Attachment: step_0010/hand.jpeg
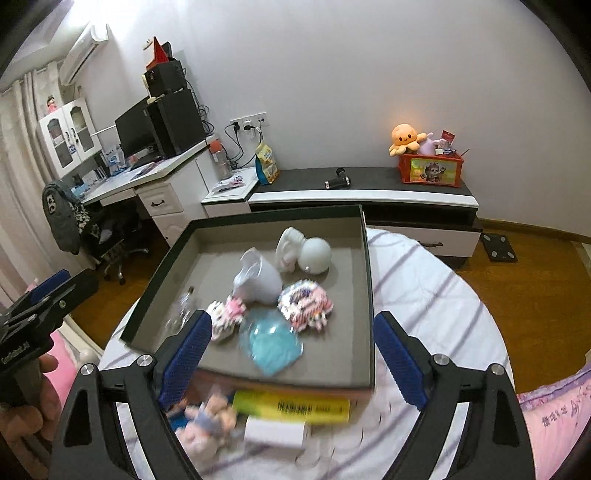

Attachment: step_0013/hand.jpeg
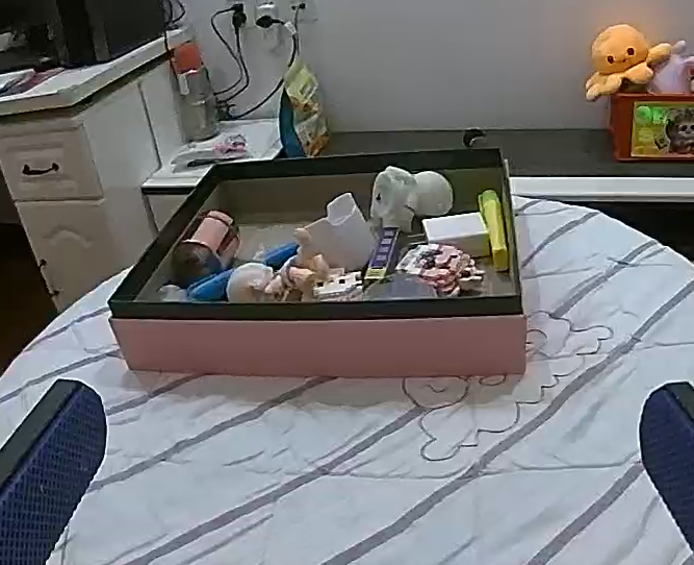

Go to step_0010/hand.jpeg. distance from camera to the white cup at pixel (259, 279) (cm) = 24.0
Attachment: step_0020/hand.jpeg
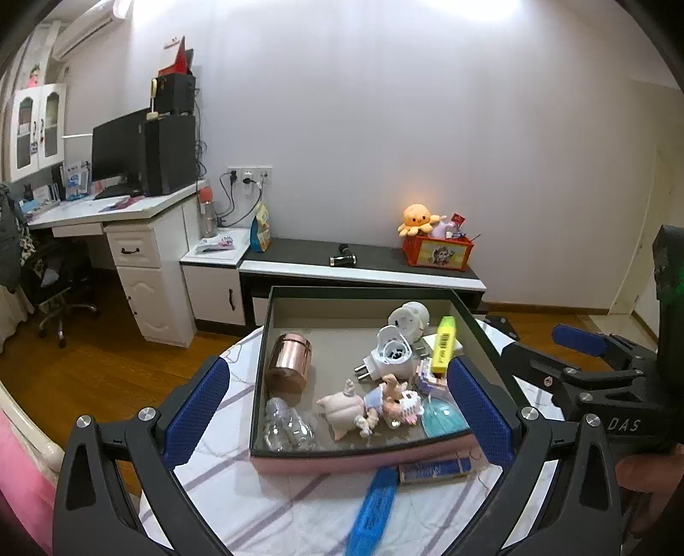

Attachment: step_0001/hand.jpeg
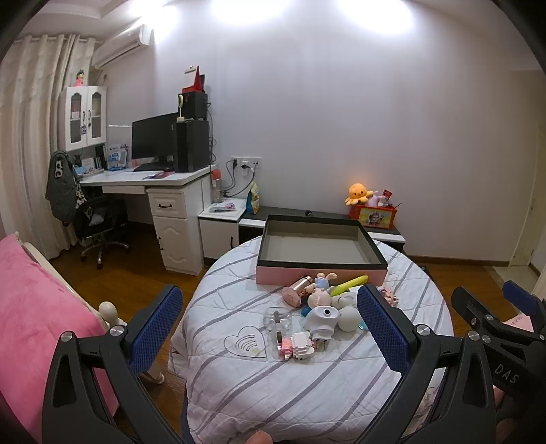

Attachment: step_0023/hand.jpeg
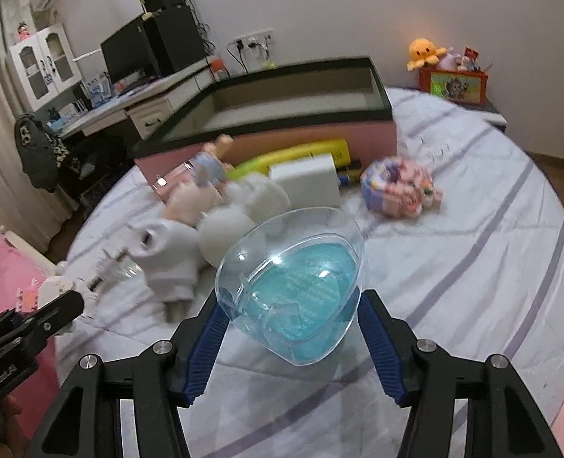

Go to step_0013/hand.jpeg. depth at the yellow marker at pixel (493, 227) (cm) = 49.6
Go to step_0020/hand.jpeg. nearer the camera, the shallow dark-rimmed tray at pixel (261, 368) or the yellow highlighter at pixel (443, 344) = shallow dark-rimmed tray
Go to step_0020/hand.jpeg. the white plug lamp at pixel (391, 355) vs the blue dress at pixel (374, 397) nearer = blue dress
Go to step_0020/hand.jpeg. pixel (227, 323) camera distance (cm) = 124.8
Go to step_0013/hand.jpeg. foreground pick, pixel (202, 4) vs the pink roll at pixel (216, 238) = pink roll at pixel (216, 238)
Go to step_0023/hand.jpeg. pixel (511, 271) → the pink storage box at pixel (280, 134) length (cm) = 20.8
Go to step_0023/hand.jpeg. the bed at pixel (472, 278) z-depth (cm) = 13.1
